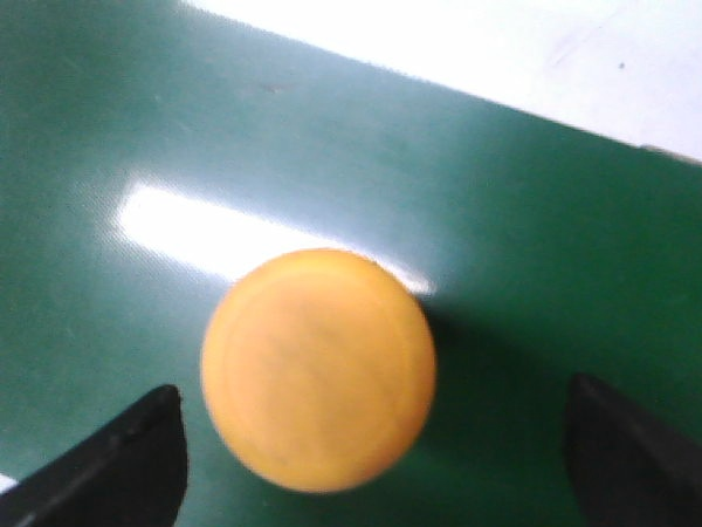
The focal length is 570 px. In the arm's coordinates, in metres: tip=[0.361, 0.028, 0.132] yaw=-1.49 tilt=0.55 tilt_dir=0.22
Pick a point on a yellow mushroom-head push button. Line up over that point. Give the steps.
Yellow mushroom-head push button: at (317, 369)
Where the gripper would land: (382, 424)
Error right in the picture: about -0.010 m
Error up in the picture: about 0.012 m
Picture right, in the arm's axes = (cos(yaw), sin(yaw)) = (cos(-1.49), sin(-1.49)) = (0.081, -0.997)
Picture up, in the arm's axes = (-sin(yaw), cos(yaw)) = (0.997, 0.081)
Move = error right * picture right + error up * picture up = -0.010 * (0.081, -0.997) + 0.012 * (0.997, 0.081) = (0.011, 0.011) m
New position = tip + move = (0.361, 0.028) + (0.011, 0.011) = (0.372, 0.039) m
Length of the move = sqrt(0.011^2 + 0.011^2) = 0.016 m
Already lined up (within 0.02 m)? 0.016 < 0.02, so yes
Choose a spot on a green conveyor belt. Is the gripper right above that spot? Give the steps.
Green conveyor belt: at (551, 269)
Where the gripper would land: (382, 424)
Error right in the picture: about 0.045 m
Error up in the picture: about 0.038 m
Picture right, in the arm's axes = (cos(yaw), sin(yaw)) = (cos(-1.49), sin(-1.49)) = (0.081, -0.997)
Picture up, in the arm's axes = (-sin(yaw), cos(yaw)) = (0.997, 0.081)
Move = error right * picture right + error up * picture up = 0.045 * (0.081, -0.997) + 0.038 * (0.997, 0.081) = (0.042, -0.042) m
New position = tip + move = (0.361, 0.028) + (0.042, -0.042) = (0.403, -0.014) m
Length of the move = sqrt(0.042^2 + (-0.042)^2) = 0.059 m
Lined up (within 0.02 m)? 0.059 >= 0.02, so no
